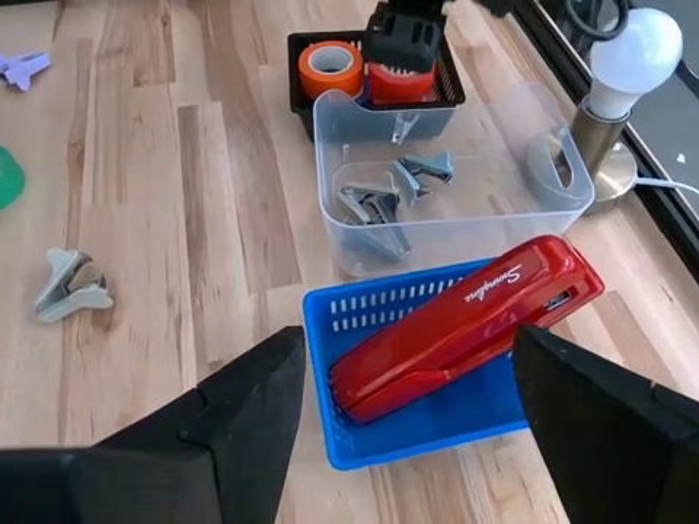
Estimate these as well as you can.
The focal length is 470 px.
* **measured depth of the surface at (574, 284):** 248 millimeters
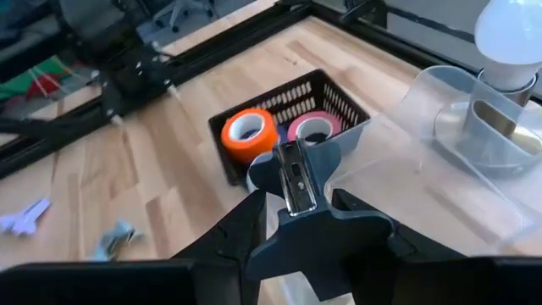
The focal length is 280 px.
* **measured depth of the surface at (376, 269):** 70 millimeters
